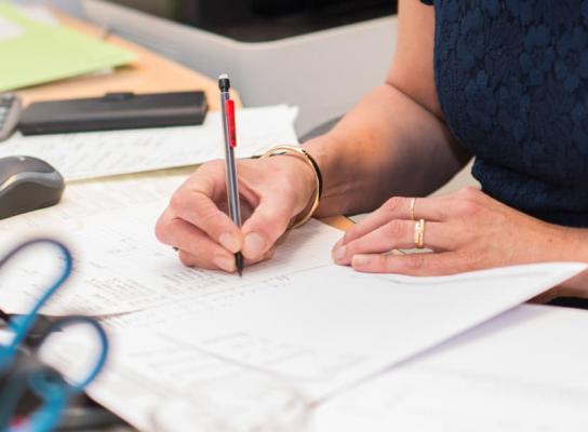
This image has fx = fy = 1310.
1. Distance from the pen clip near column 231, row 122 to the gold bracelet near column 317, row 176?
14.0 cm
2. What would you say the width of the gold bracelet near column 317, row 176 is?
5.8 cm
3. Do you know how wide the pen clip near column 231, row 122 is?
0.5 cm
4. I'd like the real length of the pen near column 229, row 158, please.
14.3 cm
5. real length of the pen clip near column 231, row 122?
3.4 cm
